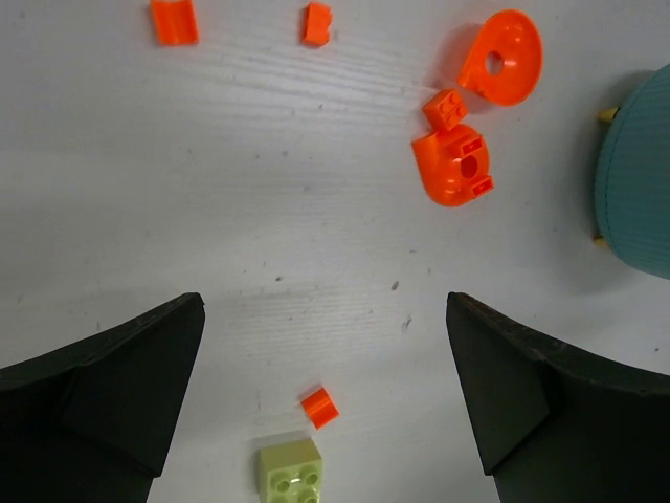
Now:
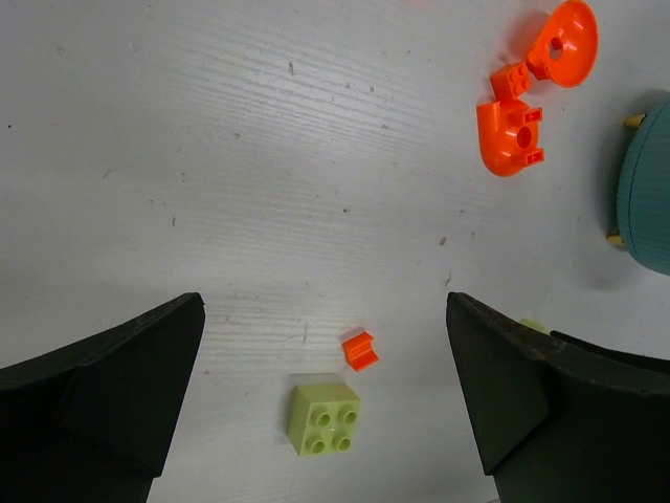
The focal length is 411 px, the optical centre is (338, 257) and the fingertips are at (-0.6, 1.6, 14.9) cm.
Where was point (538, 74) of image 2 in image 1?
[477, 95]
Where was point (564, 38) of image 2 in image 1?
[502, 51]
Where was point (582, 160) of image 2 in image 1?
[550, 169]
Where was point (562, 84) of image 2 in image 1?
[504, 103]
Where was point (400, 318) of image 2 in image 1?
[359, 368]
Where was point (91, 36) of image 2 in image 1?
out of view
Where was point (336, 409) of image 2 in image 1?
[296, 472]
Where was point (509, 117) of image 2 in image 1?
[448, 150]
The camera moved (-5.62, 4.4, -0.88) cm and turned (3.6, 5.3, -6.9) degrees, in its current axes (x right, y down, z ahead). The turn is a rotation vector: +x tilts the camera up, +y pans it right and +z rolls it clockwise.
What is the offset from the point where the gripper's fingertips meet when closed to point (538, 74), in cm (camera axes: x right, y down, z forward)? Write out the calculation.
Same point in image 1: (477, 95)
Lens distortion: small
With the camera's turn undone = (477, 95) rotated by (-3.6, -5.3, 6.9) degrees = (449, 143)
Disparity in x = 449 - 538 = -89 px
Pixels from centre = 449 - 338 = 111 px
Depth = (focal length * move right - pixels from centre * move ahead) / disparity = (411 * (-5.62) - 111 * (-0.88)) / (-89) = (-2309.82 - (-97.68)) / (-89) = -2212.14 / (-89) = 24.9 cm
Right of the camera: about 12.3 cm
Down from the camera: about -11.1 cm
Offset = (right, down, depth) - fingertips = (12.3, -11.1, 24.9) - (-0.6, 1.6, 14.9) = (12.9, -12.7, 10.0) cm
Would closing now pinch that exact spot? no
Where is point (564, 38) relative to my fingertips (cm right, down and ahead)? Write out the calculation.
Same point in image 1: (502, 51)
Lens distortion: small
With the camera's turn undone = (502, 51) rotated by (-3.6, -5.3, 6.9) degrees = (476, 106)
Disparity in x = 476 - 564 = -88 px
Pixels from centre = 476 - 338 = 138 px
Depth = (focal length * move right - pixels from centre * move ahead) / disparity = (411 * (-5.62) - 138 * (-0.88)) / (-88) = (-2309.82 - (-121.44)) / (-88) = -2188.38 / (-88) = 24.9 cm
Right of the camera: about 13.9 cm
Down from the camera: about -13.5 cm
Offset = (right, down, depth) - fingertips = (13.9, -13.5, 24.9) - (-0.6, 1.6, 14.9) = (14.5, -15.1, 10.0) cm
Would closing now pinch that exact spot? no
